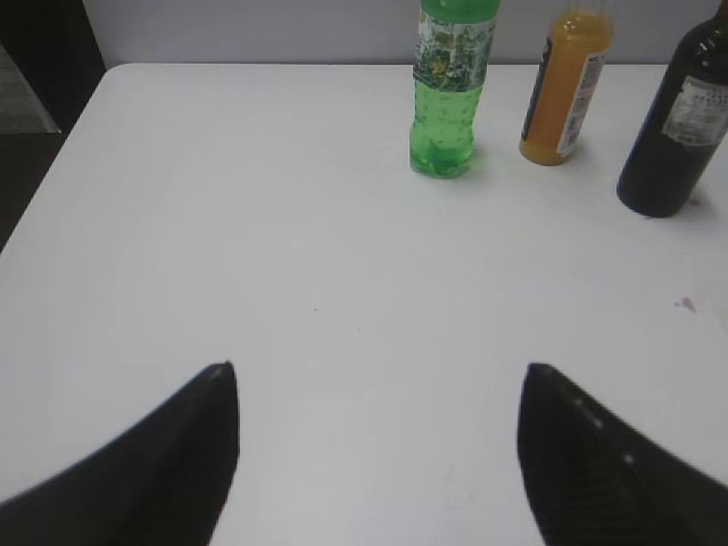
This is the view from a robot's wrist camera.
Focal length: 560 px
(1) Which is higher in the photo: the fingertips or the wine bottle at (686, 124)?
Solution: the wine bottle at (686, 124)
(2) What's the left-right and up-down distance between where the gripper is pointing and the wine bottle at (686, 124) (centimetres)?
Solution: 23.6 centimeters to the right; 1.7 centimeters up
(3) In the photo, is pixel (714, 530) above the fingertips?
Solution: no
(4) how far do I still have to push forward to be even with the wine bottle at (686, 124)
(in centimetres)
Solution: 33.2 centimeters
